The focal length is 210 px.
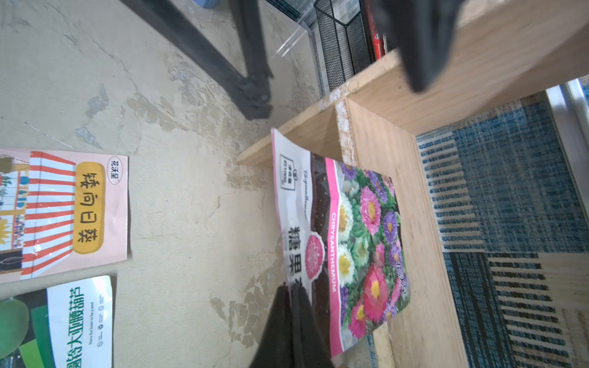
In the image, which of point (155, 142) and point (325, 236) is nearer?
point (325, 236)

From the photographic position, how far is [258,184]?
0.370m

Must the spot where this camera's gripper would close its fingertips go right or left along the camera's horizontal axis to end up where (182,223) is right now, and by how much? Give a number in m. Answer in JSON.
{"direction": "left", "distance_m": 0.145}

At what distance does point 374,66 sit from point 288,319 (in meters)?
0.180

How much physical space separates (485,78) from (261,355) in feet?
0.879

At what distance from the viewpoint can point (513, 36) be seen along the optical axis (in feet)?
0.474

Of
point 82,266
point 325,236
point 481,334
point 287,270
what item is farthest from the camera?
point 481,334

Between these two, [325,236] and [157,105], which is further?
[157,105]

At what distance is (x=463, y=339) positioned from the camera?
39.8 centimetres

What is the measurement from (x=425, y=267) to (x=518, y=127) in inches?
11.75

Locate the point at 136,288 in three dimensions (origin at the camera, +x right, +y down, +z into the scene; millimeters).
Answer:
(-172, 110, 229)

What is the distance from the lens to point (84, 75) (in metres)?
0.237

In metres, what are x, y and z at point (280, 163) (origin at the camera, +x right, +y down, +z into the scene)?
(-0.005, -0.009, 0.100)

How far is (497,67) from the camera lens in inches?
7.01

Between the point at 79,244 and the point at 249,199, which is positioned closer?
the point at 79,244

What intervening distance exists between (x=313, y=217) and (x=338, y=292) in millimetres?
43

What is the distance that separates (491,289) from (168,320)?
0.517 metres

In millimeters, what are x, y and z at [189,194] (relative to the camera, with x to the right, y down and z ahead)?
(-141, 16, 287)

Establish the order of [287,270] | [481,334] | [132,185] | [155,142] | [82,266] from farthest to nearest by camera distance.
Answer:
[481,334]
[155,142]
[132,185]
[82,266]
[287,270]

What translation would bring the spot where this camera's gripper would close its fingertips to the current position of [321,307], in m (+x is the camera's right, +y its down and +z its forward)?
(0.015, 0.008, 0.009)

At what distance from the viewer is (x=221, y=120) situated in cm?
34.4

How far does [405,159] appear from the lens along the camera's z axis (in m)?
0.263

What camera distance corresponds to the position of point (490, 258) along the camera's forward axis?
0.366 metres

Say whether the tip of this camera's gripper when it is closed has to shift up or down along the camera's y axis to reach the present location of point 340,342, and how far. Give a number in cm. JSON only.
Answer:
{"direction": "down", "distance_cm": 3.4}

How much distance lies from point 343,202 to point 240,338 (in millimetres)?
272

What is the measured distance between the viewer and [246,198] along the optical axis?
347mm

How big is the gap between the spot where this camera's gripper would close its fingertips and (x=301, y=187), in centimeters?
5.0
